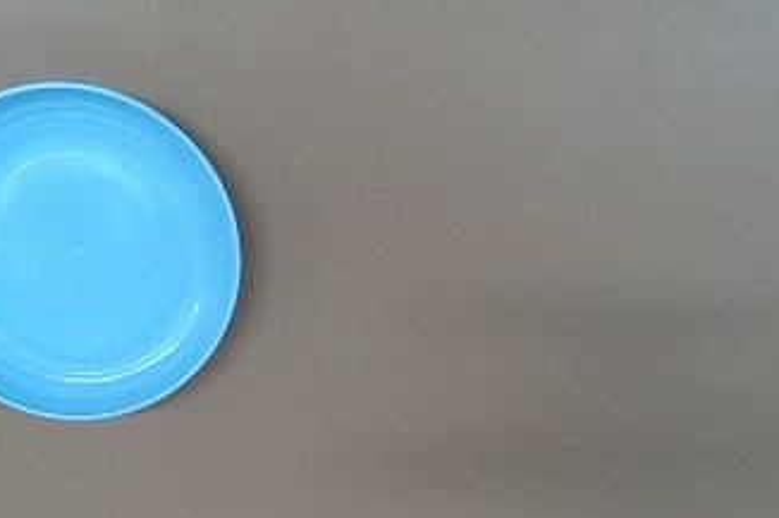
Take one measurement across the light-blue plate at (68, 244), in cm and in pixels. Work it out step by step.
Actual size ≈ 19.7 cm
Edges: (69, 84), (69, 418)
Size in pixels = 418 - 84 = 334 px
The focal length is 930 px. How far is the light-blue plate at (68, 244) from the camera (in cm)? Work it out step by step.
Depth = focal length × actual size / size in pixels = 930 × 19.7 / 334 = 54.9 cm
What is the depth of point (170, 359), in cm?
56.7
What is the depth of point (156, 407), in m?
0.591
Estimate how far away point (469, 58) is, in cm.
53.6
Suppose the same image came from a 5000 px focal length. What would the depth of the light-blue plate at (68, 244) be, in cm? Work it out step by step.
Depth = focal length × actual size / size in pixels = 5000 × 19.7 / 334 = 294.9 cm
